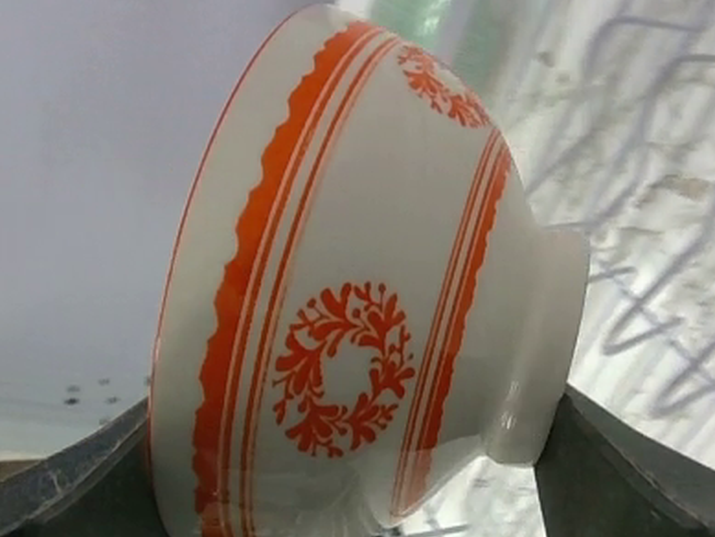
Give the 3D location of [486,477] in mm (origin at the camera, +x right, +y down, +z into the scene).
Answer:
(72, 117, 399)

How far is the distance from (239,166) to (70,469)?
0.05 m

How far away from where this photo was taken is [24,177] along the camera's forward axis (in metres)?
0.77

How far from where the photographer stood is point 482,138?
12.5 cm

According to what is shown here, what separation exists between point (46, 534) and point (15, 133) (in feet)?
2.46

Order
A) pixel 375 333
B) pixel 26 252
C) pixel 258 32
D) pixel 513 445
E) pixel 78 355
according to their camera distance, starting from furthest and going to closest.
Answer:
1. pixel 78 355
2. pixel 26 252
3. pixel 258 32
4. pixel 513 445
5. pixel 375 333

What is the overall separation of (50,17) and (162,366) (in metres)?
0.69

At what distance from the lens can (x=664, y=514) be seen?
76 mm

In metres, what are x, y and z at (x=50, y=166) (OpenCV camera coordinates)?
(-0.323, -0.107, 0.766)

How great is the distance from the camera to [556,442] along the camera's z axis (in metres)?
0.12

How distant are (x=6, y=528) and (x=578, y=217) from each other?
31.6 centimetres

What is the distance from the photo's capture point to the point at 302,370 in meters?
0.10

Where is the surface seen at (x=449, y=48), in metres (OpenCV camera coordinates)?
(0.061, -0.144, 0.474)

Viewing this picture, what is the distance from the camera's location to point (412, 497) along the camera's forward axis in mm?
124

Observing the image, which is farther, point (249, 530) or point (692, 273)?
point (692, 273)

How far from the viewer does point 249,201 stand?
101mm

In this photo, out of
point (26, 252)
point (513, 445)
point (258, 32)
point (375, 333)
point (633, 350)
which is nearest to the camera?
point (375, 333)

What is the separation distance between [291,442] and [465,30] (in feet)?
1.34

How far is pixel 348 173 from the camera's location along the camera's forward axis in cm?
10.5

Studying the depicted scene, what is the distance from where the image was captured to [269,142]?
0.342 feet

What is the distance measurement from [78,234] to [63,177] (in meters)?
0.07

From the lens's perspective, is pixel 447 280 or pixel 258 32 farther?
pixel 258 32

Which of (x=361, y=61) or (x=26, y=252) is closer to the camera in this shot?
(x=361, y=61)
